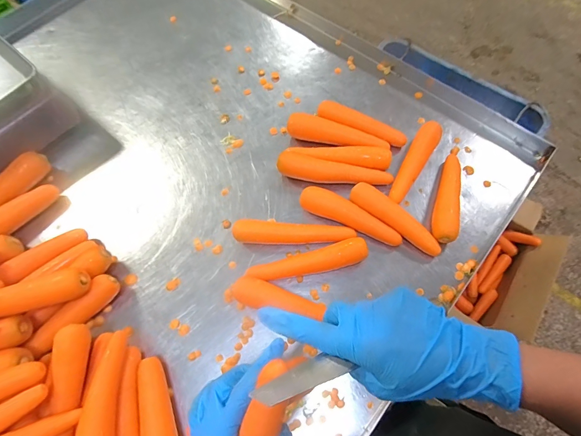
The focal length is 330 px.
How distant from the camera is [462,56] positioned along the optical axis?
5.666 feet

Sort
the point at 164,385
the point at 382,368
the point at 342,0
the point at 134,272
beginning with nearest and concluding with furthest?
the point at 382,368 < the point at 164,385 < the point at 134,272 < the point at 342,0

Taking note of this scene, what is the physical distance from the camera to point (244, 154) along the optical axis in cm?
64.9

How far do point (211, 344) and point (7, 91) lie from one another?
0.559m

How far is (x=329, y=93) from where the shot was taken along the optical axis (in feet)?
2.230

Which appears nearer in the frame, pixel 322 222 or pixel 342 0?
pixel 322 222

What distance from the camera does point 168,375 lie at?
505 mm

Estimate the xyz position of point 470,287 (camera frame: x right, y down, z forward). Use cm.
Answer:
(68.6, 26.2, 118.9)

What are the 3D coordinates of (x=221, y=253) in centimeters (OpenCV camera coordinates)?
(-11.3, 6.1, 57.8)

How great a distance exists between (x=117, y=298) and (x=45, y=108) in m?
0.382

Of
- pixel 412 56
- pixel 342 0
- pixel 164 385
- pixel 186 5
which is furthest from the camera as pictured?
pixel 342 0

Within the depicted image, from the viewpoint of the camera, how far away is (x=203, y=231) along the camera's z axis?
593 millimetres

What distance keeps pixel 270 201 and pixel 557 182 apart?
1.445 m

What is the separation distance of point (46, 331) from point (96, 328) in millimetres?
60

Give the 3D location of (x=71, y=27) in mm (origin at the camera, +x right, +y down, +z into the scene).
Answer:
(-498, -439, 825)

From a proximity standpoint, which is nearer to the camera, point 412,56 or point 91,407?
point 91,407

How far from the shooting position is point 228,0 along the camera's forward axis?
0.813 metres

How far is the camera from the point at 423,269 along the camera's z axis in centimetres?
52.3

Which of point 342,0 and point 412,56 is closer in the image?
point 412,56

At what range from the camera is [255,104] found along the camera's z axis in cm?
69.1

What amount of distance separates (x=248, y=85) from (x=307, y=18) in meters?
0.223

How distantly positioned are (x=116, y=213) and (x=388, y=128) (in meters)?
0.521

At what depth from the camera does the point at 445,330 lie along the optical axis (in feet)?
0.822
